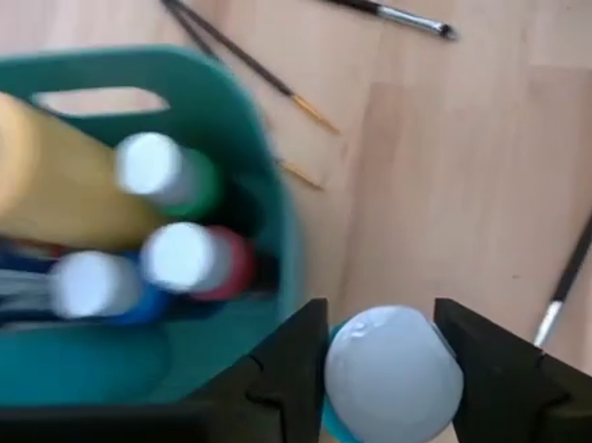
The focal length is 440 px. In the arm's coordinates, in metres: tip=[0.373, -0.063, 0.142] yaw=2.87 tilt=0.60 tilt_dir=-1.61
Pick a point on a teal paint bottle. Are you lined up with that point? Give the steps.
Teal paint bottle: pixel (390, 380)
Where the gripper would land if lowered straight down: (383, 322)
Error right in the picture ≈ 0.003 m
Error up in the picture ≈ -0.013 m
Picture right, in the arm's axes = (cos(yaw), sin(yaw)) = (cos(2.87), sin(2.87)) = (-0.963, 0.268)
Picture up, in the arm's axes = (-sin(yaw), cos(yaw)) = (-0.268, -0.963)
Move = error right * picture right + error up * picture up = 0.003 * (-0.963, 0.268) + (-0.013) * (-0.268, -0.963) = (0.001, 0.013) m
New position = tip + move = (0.373, -0.063) + (0.001, 0.013) = (0.374, -0.050) m
Distance to move = sqrt(0.001^2 + 0.013^2) = 0.013 m
Lined up (within 0.02 m)? 0.013 < 0.02, so yes
